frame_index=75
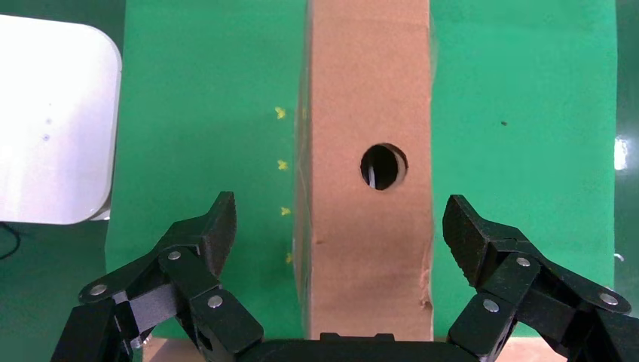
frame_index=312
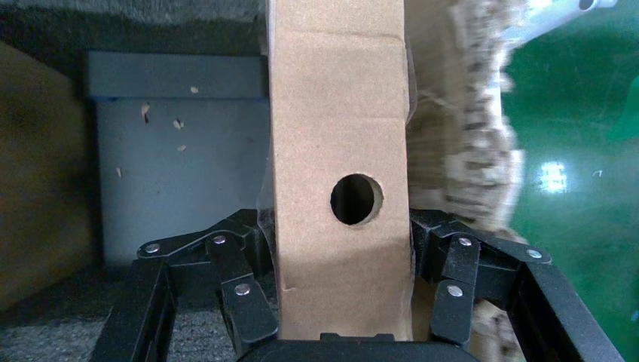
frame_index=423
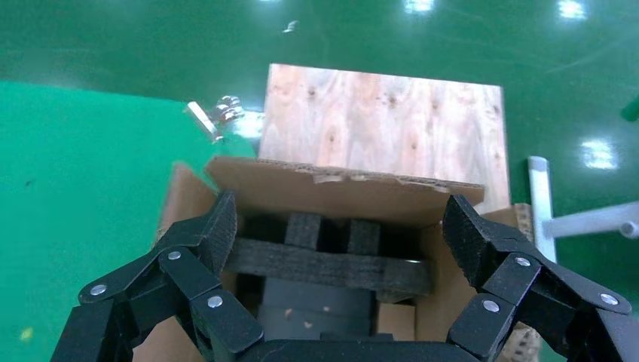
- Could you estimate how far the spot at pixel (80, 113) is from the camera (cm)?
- approximately 47.8 centimetres
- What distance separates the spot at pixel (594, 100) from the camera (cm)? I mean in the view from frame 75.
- approximately 38.1 centimetres
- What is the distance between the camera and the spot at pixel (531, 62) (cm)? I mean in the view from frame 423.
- approximately 51.2 centimetres
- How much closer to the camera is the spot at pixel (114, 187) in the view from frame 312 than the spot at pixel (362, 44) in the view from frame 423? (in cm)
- 19.3 centimetres
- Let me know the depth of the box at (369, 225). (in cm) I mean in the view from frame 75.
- approximately 13.7 centimetres
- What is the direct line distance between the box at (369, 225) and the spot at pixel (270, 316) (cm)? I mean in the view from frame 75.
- approximately 27.1 centimetres
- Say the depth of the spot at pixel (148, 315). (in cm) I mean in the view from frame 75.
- approximately 9.5 centimetres
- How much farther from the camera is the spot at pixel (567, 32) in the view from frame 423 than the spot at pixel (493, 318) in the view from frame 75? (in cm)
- 44.6 centimetres
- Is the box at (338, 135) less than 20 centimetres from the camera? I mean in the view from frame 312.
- yes
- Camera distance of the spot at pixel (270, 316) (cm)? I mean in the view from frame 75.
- approximately 36.3 centimetres
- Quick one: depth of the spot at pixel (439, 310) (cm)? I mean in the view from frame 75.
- approximately 36.6 centimetres
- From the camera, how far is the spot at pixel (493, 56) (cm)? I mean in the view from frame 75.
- approximately 38.0 centimetres
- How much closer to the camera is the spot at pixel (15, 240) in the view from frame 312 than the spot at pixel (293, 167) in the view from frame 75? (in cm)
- 10.5 centimetres
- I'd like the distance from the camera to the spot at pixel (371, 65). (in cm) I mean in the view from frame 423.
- approximately 50.0 centimetres
